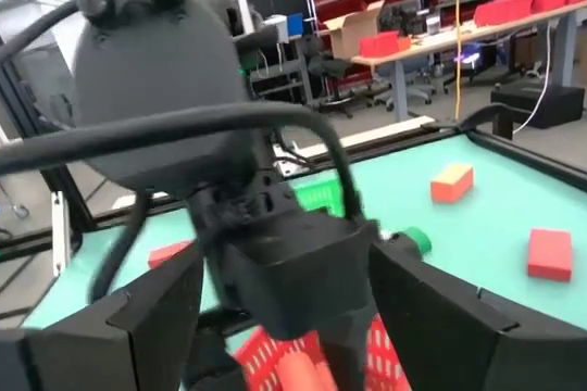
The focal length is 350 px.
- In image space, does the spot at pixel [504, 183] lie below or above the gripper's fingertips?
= above
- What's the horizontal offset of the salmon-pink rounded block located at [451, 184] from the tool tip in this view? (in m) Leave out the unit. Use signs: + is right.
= +0.244
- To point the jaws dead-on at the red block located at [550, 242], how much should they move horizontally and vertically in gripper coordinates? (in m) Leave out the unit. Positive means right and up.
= [+0.274, -0.101]
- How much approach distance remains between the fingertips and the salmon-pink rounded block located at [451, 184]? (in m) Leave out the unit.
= 0.327
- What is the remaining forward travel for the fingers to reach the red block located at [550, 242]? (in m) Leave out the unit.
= 0.198
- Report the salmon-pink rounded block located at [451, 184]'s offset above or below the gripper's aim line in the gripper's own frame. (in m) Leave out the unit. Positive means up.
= -0.086
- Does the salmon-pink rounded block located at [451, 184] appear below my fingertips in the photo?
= no
